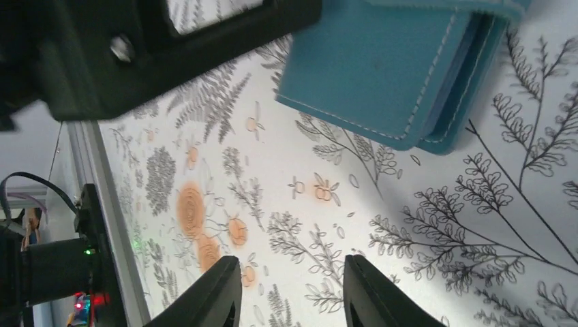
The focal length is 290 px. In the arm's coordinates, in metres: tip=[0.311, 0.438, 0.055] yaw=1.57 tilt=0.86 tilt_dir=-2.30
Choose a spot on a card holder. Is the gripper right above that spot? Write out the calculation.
Card holder: at (390, 61)
Going straight down, the gripper lands at: (356, 251)
Offset right in the picture ~ 0.028 m
Offset up in the picture ~ 0.067 m
Picture right, in the arm's axes = (cos(yaw), sin(yaw)) = (cos(1.57), sin(1.57)) = (0.001, 1.000)
Picture up, in the arm's axes = (-sin(yaw), cos(yaw)) = (-1.000, 0.001)
Move = offset right * picture right + offset up * picture up = 0.028 * (0.001, 1.000) + 0.067 * (-1.000, 0.001) = (-0.067, 0.028) m
Goal = tip + move = (0.311, 0.438) + (-0.067, 0.028) = (0.244, 0.466) m
Length of the move = sqrt((-0.067)**2 + 0.028**2) = 0.073 m
Lined up (within 0.02 m)? 0.073 >= 0.02, so no
